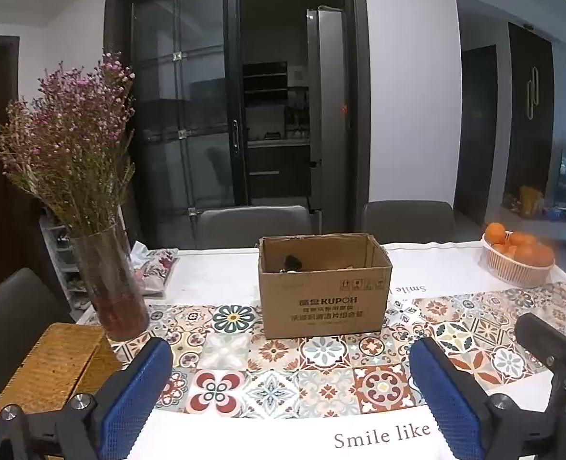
Query: Now determine: pixel column 461, row 347 or pixel column 60, row 296, which is farther from the camera?
Result: pixel column 60, row 296
Query: Seen from the camera, which is farther off, pixel column 474, row 320 or pixel column 489, row 108?
Result: pixel column 489, row 108
Query: Depth to pixel column 198, row 63, please. Report lengths in m.
Result: 1.499
Query: So how far away from us is pixel column 299, row 329 in this picture in m?
Result: 0.527
Query: So how far away from us is pixel column 322, row 310 in this picture in m?
Result: 0.510
